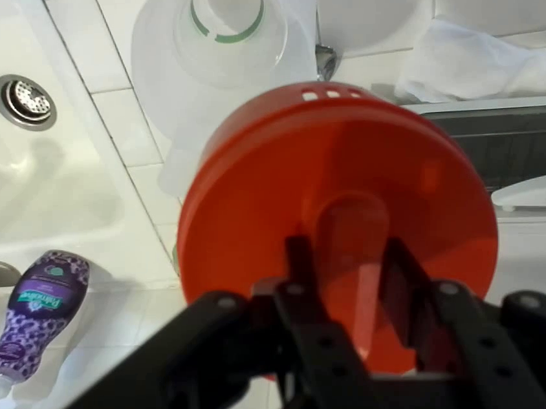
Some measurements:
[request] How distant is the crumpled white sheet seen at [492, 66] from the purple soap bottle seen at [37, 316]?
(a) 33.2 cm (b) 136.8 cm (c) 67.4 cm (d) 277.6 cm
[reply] (c) 67.4 cm
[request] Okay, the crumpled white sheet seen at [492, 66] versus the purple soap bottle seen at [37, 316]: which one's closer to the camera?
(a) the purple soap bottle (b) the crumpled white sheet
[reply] (b) the crumpled white sheet
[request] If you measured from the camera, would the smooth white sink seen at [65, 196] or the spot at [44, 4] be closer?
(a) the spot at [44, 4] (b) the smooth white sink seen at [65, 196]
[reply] (a) the spot at [44, 4]
